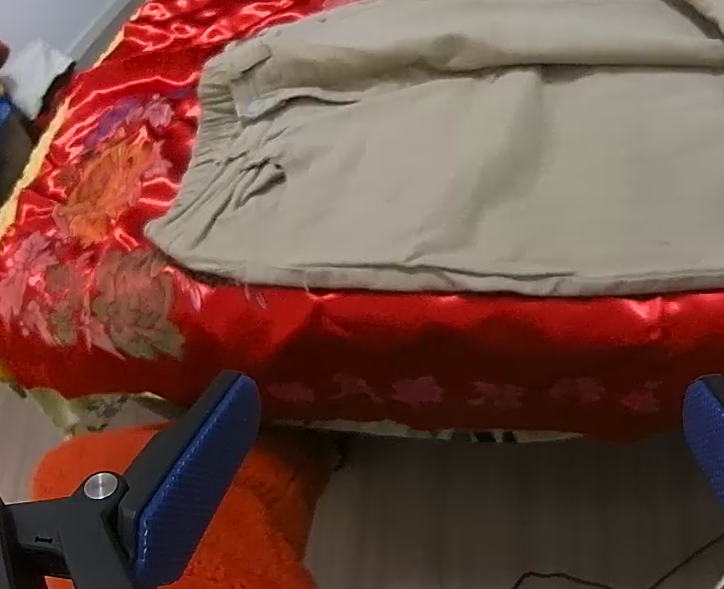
When the spot at (415,569) and the spot at (565,27) are compared by camera distance, the farther is the spot at (415,569).
When the spot at (470,556) and the spot at (513,56) are compared by camera distance, the farther is the spot at (470,556).
When the spot at (241,50) and the spot at (342,517) are compared by camera distance, the farther is the spot at (342,517).
The camera sees the spot at (368,458) at a depth of 81.7 cm.
The distance from the spot at (470,556) to the spot at (241,50) is 73.3 cm.
The distance separating the spot at (565,27) and the spot at (513,56) is roughly 6.5 cm.
